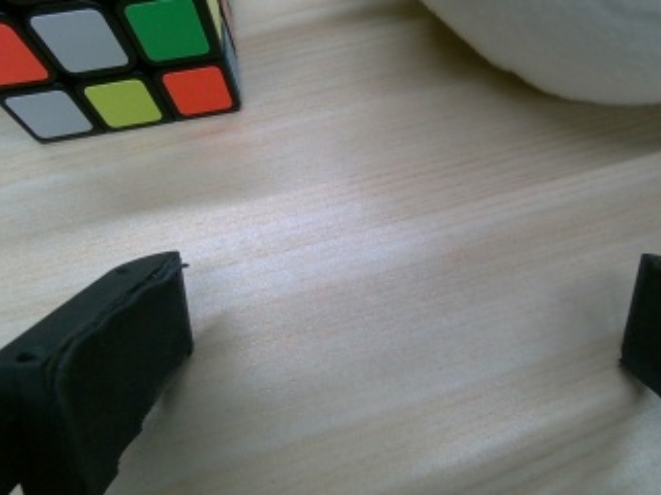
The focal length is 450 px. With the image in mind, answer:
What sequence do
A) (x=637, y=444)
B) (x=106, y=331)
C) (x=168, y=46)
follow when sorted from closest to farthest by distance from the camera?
(x=106, y=331) < (x=637, y=444) < (x=168, y=46)

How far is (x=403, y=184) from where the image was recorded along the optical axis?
0.116 meters

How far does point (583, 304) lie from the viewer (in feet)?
0.323

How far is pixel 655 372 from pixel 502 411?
0.029m

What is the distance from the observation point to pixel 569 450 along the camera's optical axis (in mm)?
86

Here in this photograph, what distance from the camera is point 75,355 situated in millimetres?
58

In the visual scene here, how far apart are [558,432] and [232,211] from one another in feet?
0.295

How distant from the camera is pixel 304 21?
0.481ft

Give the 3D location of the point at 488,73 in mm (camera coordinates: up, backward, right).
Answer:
(53, -132, 48)

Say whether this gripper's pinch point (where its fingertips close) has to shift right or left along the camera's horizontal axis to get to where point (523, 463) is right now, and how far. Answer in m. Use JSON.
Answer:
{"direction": "right", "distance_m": 0.020}

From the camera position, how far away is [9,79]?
11.2 centimetres

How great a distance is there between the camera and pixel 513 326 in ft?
0.320

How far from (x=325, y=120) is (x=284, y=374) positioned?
7.1 cm

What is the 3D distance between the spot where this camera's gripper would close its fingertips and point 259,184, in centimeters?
4.5

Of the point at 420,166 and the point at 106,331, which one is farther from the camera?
the point at 420,166

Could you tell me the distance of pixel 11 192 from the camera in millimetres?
124

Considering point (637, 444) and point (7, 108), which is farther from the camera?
point (7, 108)

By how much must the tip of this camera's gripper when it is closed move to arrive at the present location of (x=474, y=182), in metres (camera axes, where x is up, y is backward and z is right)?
(0.025, -0.003, 0.019)

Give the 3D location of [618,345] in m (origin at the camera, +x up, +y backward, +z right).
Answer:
(-0.022, -0.094, 0.064)

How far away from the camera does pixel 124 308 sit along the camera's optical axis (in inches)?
2.67

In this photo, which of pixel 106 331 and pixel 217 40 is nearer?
pixel 106 331

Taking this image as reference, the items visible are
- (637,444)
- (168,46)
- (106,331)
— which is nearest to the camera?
(106,331)

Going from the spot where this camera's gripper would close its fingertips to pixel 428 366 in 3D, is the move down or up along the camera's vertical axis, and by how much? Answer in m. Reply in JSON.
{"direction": "down", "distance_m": 0.018}

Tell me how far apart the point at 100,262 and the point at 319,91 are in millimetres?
75

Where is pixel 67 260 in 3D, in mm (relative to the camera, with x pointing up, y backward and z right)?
(-3, -113, -63)
